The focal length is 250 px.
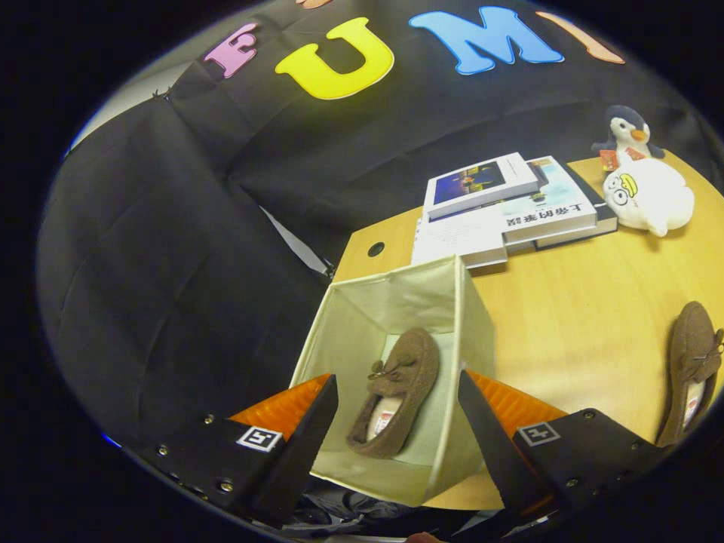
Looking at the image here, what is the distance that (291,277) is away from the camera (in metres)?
1.020

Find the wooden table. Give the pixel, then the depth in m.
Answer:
[587, 317], 0.228 m

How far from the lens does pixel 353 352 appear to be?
354mm

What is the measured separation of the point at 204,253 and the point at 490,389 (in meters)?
0.942

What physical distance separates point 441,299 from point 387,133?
2.018 ft

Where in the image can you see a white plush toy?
(651, 200)

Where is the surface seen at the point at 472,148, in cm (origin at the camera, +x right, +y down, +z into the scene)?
(30.6, -42.2, 58.8)

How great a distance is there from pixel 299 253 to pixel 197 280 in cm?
51.6

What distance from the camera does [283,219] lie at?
1.026m

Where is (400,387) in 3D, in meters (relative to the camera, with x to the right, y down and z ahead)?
(0.049, 0.182, 0.302)

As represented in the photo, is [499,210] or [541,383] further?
[499,210]

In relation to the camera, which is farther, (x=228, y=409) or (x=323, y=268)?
(x=323, y=268)

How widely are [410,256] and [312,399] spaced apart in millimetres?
517

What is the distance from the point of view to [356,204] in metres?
0.873

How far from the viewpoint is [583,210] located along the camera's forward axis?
0.844 ft

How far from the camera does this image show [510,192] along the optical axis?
377 millimetres

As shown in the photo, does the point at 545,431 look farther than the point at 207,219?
No

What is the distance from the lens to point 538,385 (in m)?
0.226

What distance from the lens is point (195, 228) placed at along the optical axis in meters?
0.752

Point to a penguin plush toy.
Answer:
[624,136]

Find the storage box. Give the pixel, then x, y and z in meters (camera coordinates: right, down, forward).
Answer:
(466, 332), at (0.088, 0.060, 0.192)
